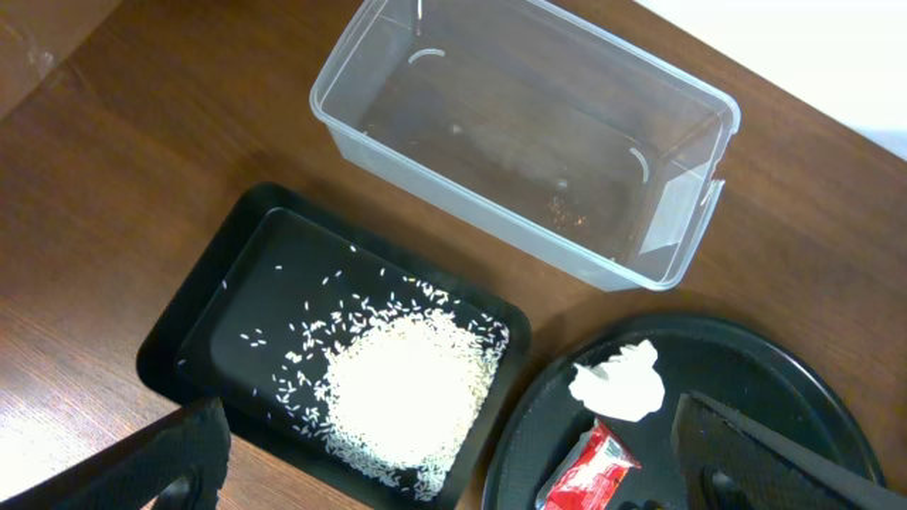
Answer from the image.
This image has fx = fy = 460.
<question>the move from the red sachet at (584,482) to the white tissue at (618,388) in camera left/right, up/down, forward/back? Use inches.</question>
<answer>right: 1.1 inches, up: 3.1 inches, back: 0.1 inches</answer>
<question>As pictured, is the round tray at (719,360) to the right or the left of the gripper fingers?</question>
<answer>right</answer>
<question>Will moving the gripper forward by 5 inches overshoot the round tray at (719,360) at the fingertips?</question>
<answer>no</answer>
